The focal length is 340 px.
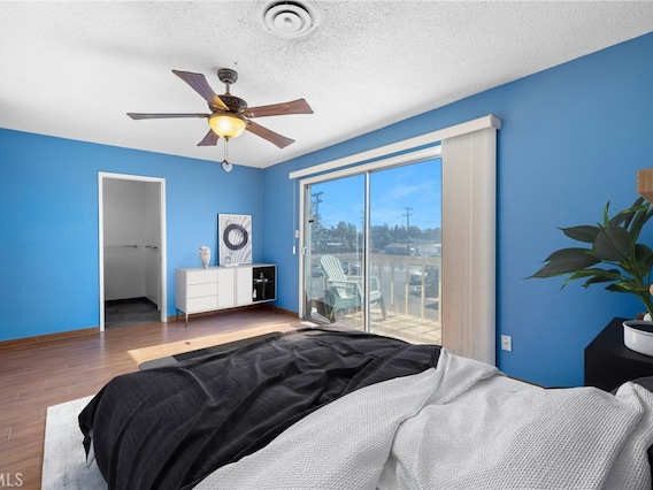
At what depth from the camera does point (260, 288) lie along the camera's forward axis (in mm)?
5463

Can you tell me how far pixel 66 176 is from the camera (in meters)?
3.95

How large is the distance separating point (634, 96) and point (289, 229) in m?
4.00

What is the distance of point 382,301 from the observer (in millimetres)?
4031

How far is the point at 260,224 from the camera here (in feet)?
19.0

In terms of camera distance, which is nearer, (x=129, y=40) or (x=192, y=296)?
(x=129, y=40)

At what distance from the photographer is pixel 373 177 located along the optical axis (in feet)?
13.2

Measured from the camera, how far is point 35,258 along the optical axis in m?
3.77

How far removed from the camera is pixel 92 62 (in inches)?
89.1

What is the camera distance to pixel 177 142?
13.7ft

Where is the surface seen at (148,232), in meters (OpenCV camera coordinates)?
(-3.32, -0.23, 6.12)

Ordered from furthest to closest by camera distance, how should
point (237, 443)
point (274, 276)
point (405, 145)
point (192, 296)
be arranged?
1. point (274, 276)
2. point (192, 296)
3. point (405, 145)
4. point (237, 443)

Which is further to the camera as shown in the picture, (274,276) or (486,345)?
(274,276)

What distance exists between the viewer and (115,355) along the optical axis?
3.37 metres

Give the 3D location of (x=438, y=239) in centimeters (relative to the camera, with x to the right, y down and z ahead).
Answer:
(110, -5, 338)

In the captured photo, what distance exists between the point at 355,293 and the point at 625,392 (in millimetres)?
3380

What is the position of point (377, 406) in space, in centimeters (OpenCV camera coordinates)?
(17, 55, 115)

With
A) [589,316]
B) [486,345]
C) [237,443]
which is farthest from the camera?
[486,345]

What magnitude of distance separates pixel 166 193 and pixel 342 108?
9.65 feet

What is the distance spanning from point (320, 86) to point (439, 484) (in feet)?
8.82

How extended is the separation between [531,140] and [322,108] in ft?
5.80

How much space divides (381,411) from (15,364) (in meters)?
3.80

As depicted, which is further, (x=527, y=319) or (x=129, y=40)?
(x=527, y=319)
